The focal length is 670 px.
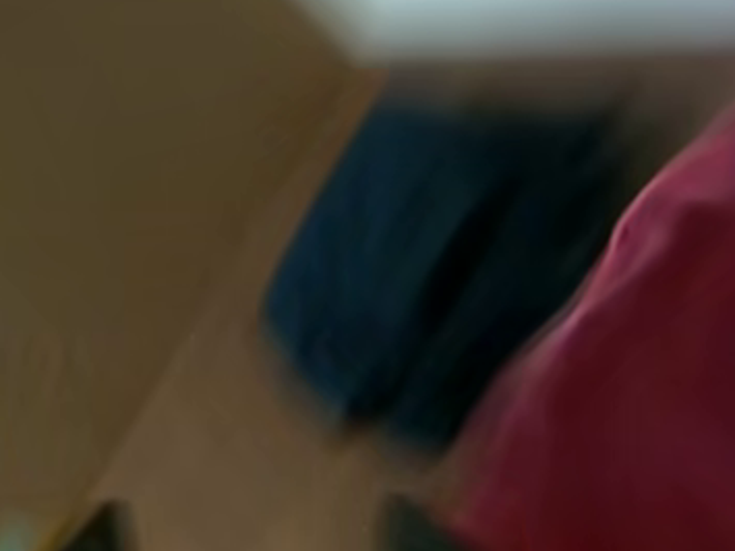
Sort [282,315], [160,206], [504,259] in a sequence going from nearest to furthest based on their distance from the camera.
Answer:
[504,259] < [282,315] < [160,206]

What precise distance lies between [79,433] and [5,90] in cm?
42.3

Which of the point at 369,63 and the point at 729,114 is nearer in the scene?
the point at 729,114

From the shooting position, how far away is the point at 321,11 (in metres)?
0.83

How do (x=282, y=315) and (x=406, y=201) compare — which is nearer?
(x=406, y=201)

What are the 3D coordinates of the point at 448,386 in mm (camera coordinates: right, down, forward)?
(51, 73, 456)

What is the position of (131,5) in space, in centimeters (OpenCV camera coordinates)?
(-25.6, -29.4, 70.7)

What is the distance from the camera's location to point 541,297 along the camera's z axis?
437 mm

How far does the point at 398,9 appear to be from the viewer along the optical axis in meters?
0.84

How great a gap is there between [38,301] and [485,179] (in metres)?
0.54

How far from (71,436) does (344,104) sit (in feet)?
1.77

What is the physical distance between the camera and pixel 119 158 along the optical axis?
0.74 m

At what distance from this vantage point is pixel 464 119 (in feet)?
1.65

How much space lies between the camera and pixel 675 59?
0.57m

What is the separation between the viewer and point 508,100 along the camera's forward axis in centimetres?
66.4

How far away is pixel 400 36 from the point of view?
833 millimetres

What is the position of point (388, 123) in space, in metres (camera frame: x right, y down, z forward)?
(0.014, -0.121, 0.553)

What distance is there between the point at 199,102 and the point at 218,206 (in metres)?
0.13

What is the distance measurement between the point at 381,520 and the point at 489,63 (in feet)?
1.49

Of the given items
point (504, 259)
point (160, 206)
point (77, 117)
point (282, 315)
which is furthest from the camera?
point (160, 206)

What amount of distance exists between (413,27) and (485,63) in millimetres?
154

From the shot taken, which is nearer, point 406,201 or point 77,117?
point 406,201

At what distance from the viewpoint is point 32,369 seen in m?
0.75
